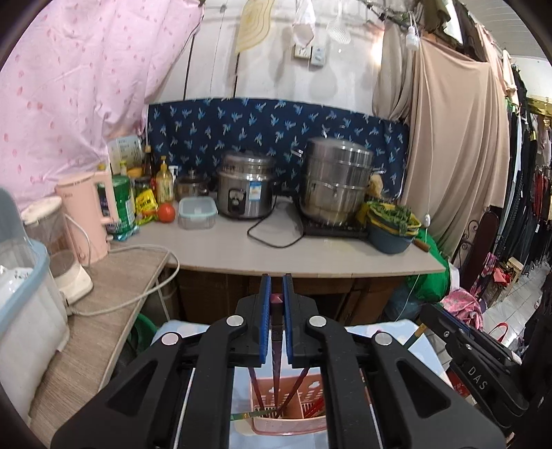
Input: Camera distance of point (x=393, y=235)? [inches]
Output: about 27.6 in
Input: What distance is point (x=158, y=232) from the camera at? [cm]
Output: about 70.0 cm
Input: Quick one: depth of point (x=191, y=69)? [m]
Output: about 0.875 m
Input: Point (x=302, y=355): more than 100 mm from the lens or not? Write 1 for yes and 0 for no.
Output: 0
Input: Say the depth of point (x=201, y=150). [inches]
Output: about 40.0 in
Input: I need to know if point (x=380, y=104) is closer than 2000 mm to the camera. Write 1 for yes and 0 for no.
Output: 1
